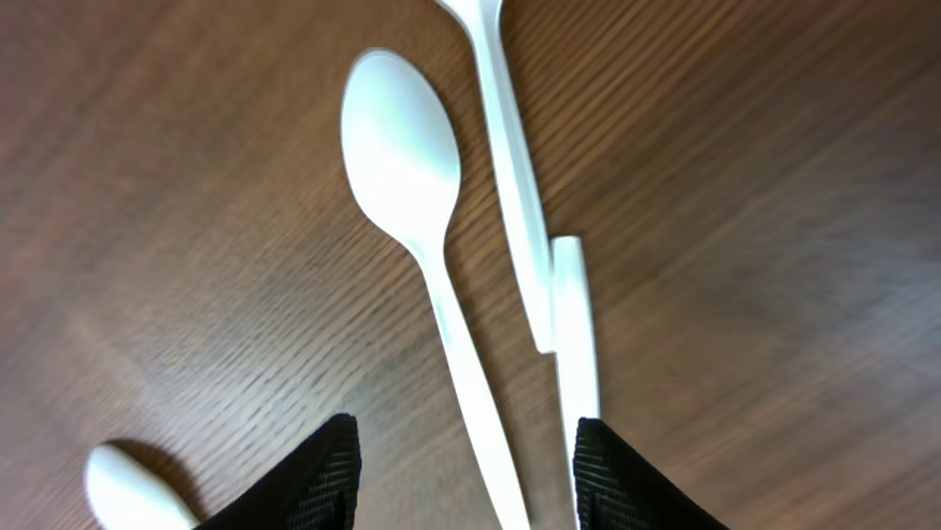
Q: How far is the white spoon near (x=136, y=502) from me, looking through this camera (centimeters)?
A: 19.3 centimeters
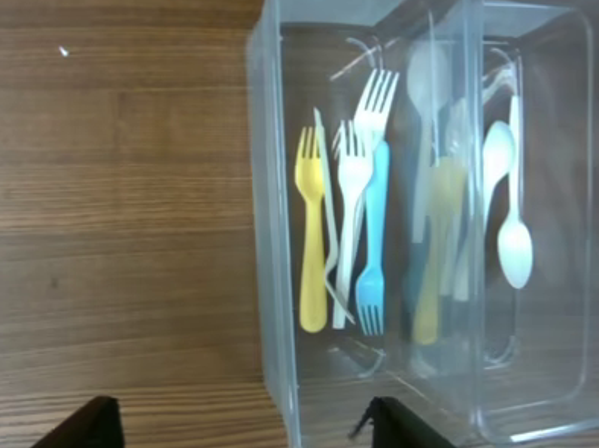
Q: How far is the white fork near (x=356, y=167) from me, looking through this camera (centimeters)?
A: 40.1 centimeters
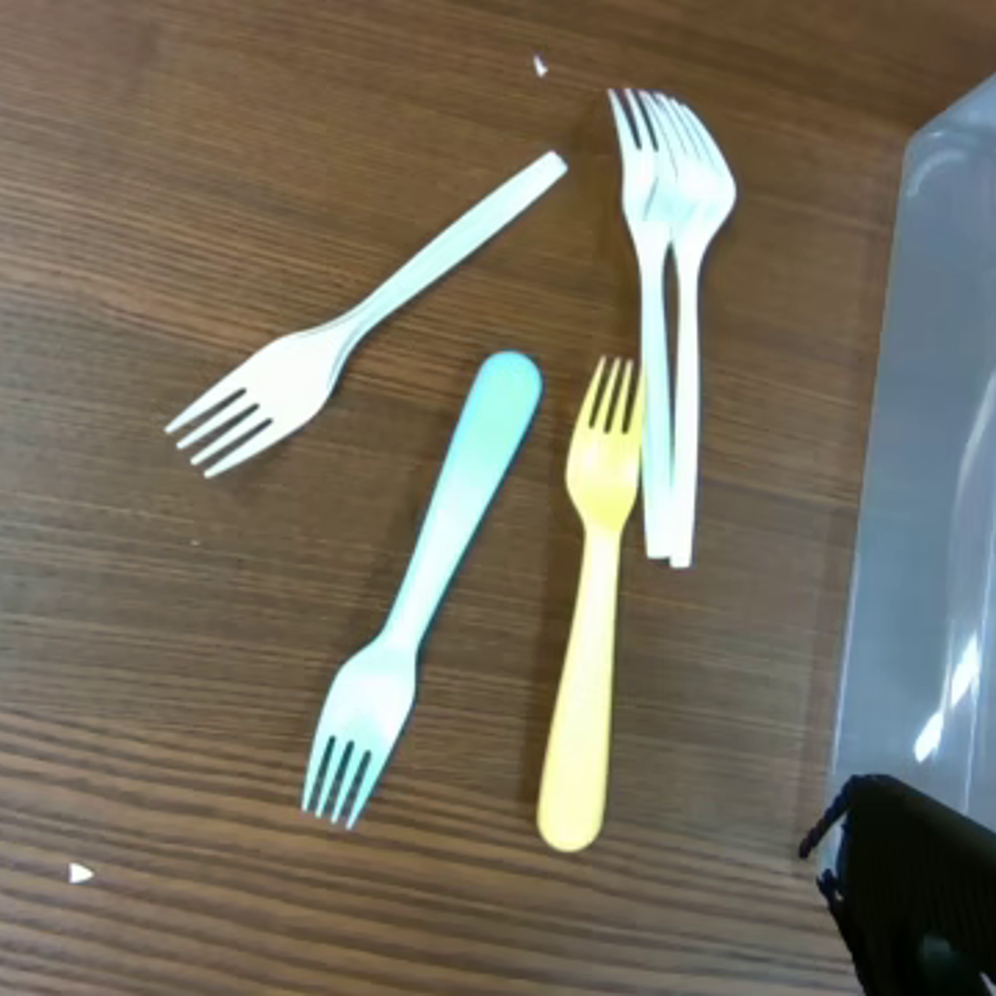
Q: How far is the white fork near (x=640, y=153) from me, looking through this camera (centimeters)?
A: 30.6 centimeters
